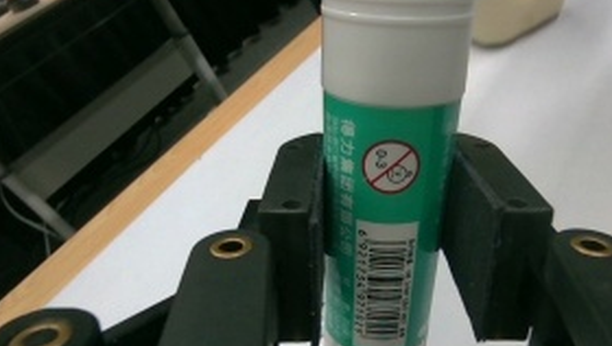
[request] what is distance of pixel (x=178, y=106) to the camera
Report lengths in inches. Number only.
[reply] 96.8
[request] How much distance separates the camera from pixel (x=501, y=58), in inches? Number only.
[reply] 14.6
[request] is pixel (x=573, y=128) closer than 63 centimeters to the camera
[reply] Yes.
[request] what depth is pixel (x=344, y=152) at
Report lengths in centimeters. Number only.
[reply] 9.3
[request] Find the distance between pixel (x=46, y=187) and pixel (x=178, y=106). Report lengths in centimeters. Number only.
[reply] 93.0
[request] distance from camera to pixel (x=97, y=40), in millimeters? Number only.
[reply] 2076
